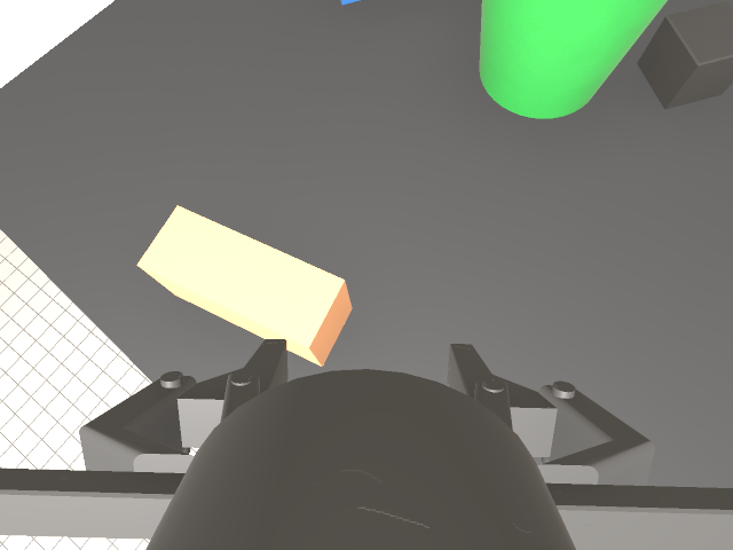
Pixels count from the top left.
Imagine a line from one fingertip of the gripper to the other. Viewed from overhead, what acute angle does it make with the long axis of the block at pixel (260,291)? Approx. 25°
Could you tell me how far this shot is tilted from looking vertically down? Approx. 21°
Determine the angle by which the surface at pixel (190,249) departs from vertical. Approx. 90°
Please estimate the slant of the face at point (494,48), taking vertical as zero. Approx. 7°
